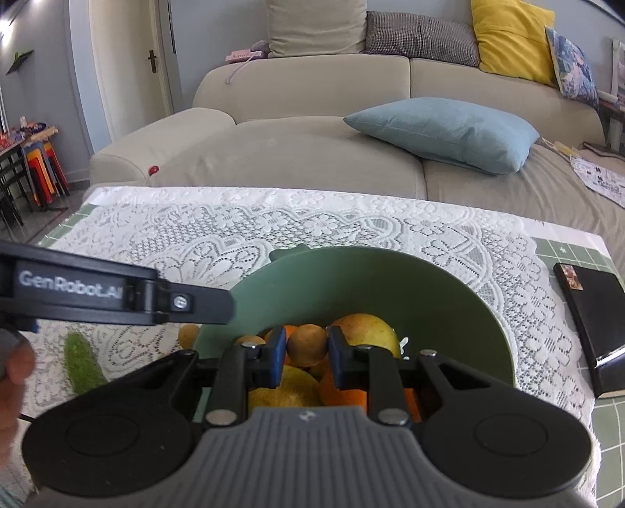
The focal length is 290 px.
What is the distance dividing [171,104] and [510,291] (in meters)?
3.24

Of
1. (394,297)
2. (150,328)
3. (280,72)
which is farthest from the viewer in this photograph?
(280,72)

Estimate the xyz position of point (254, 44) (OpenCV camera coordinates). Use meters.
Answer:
(-0.263, -1.073, 1.125)

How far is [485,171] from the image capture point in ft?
1.77

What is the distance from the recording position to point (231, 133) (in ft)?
2.91

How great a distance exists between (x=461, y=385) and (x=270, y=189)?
0.50m

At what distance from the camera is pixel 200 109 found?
1.11m

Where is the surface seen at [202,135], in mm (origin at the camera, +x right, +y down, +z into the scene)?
(-396, -479, 975)

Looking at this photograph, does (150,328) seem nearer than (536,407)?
No

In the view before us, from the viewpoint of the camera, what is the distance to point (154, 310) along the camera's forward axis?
0.09 m

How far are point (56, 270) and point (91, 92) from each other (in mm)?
2578

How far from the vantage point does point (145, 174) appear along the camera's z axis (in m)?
0.75

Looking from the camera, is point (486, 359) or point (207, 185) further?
point (207, 185)

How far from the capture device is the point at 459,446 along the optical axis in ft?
0.14

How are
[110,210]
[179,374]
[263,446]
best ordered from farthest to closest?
[110,210] > [179,374] > [263,446]

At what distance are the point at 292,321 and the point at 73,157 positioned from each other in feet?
9.20

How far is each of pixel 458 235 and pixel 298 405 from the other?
337mm

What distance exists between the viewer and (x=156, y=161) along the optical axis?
789 mm

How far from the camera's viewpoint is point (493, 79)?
2.686 ft

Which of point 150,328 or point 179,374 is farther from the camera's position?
point 150,328

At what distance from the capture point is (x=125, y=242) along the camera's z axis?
430 millimetres

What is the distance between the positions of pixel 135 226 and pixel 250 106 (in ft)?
2.98

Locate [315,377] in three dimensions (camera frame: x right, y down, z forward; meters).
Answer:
(0.005, 0.073, 0.178)
